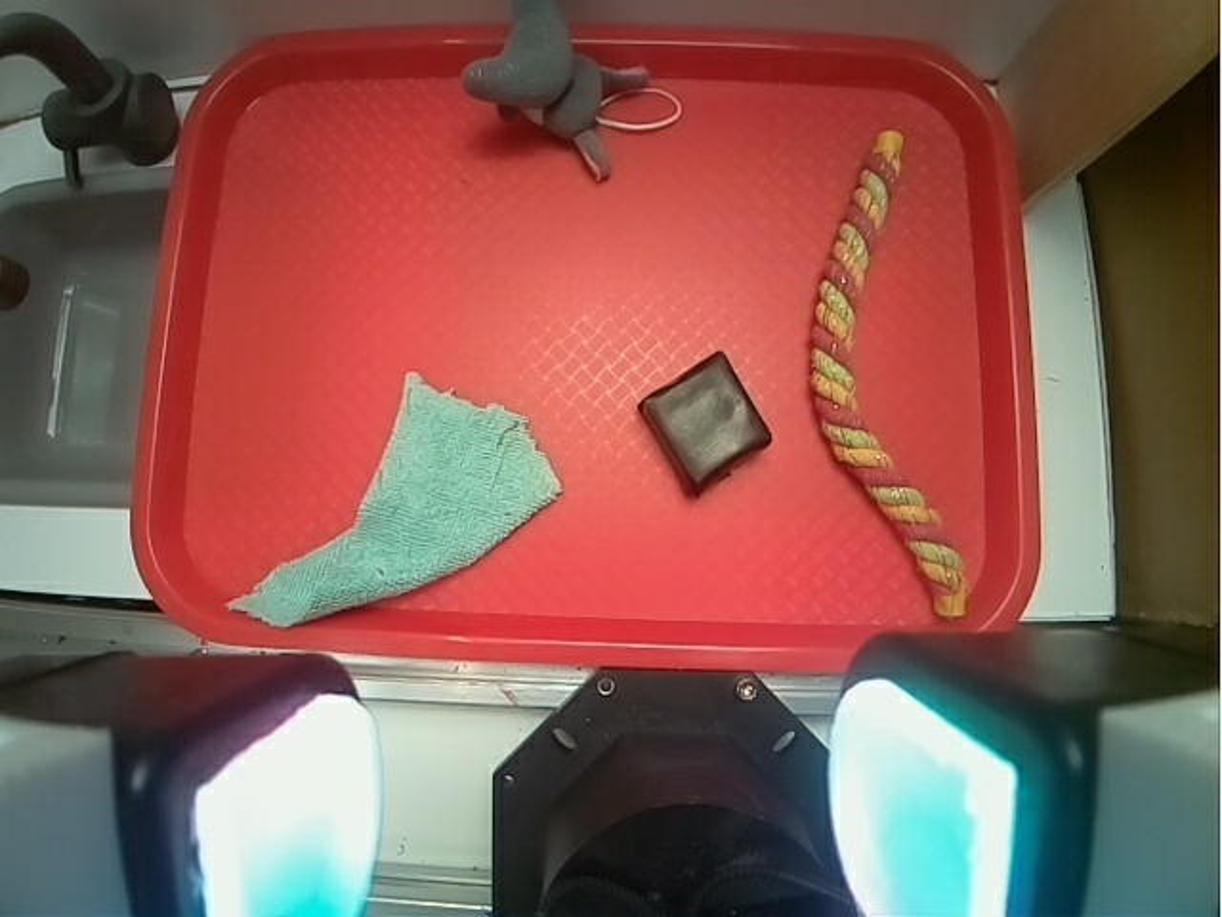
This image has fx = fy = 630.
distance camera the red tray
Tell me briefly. Looks like 11 in.
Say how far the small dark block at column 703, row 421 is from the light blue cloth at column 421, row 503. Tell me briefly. Roughly 5 in in a straight line.
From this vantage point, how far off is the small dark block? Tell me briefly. Estimated at 10 in.
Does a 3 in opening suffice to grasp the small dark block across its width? Yes
